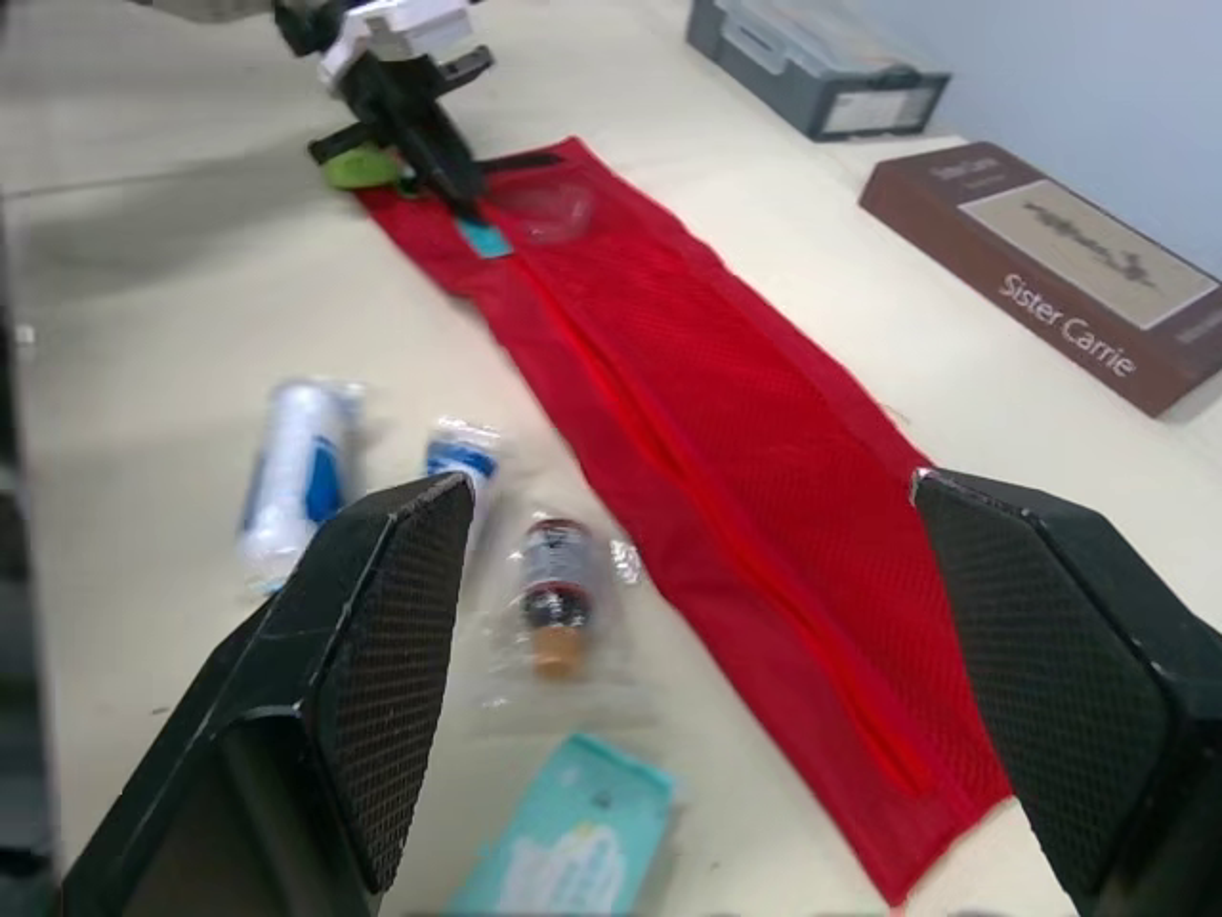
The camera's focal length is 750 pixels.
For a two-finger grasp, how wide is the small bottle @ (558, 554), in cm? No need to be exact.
3 centimetres or so.
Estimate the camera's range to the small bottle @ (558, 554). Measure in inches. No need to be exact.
Somewhere near 12 inches.
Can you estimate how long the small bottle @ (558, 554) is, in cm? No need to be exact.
It's about 6 centimetres long.
